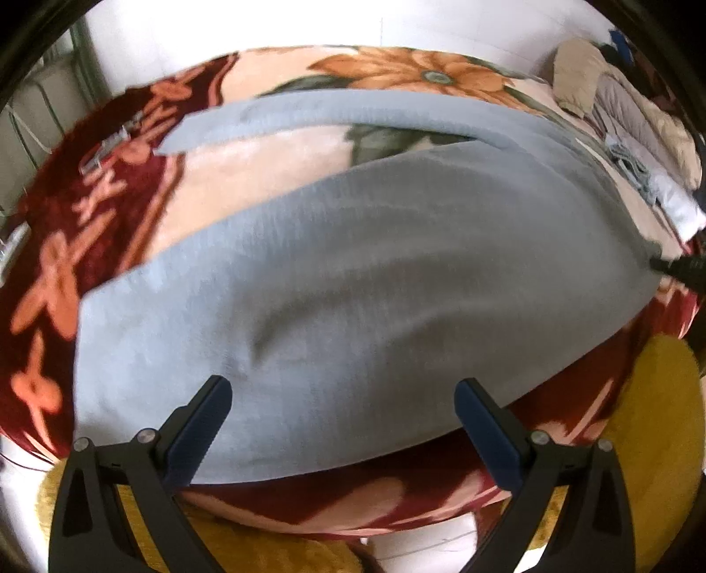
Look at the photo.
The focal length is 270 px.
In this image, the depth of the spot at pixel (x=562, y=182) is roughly 20.4 cm.
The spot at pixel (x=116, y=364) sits 12.2 cm from the camera.
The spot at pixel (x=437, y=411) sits 12.4 cm from the camera.
